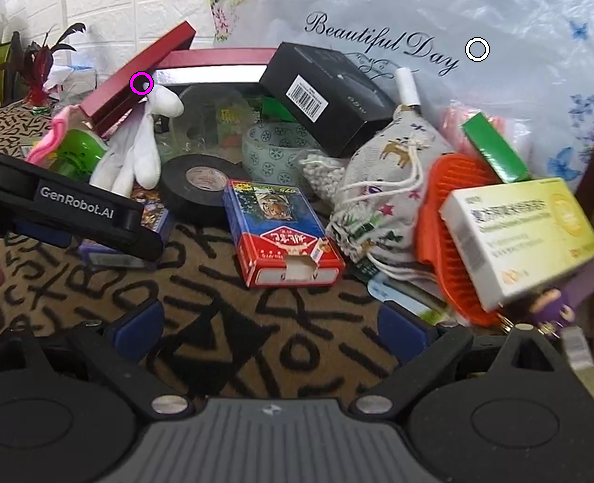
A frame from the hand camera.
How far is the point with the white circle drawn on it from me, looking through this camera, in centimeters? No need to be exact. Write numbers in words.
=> Twenty-one centimetres
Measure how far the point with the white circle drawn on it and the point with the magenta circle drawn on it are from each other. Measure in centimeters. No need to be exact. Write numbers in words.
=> Thirty centimetres
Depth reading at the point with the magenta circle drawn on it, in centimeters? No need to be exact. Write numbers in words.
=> Twenty-eight centimetres
